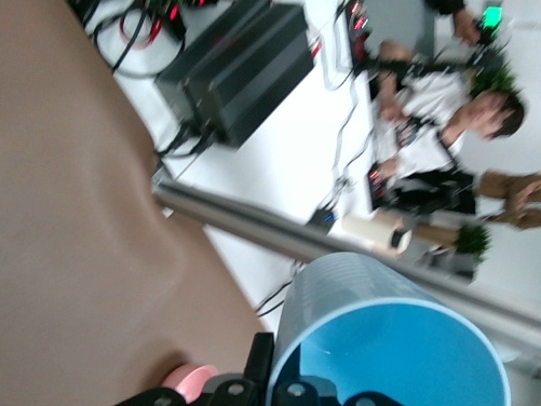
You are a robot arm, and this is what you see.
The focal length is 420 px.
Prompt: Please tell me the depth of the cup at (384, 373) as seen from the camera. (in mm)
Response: 202 millimetres.

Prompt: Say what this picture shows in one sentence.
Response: A robot gripper's camera looks past a blue cup toward a white work surface with electronics and a person in the background.

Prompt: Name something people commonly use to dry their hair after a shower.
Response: A towel

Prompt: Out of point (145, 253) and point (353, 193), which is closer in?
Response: Point (145, 253).

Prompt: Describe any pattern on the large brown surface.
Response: Plain, with soft wrinkles or dents

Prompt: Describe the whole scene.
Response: A tilted view shows a light blue cup close to the camera beside black gripper parts, with a plain brown surface on the left. Beyond a metal rail is a white surface holding a black box and cables. In the background, a person in a white shirt is near some equipment and green plants.

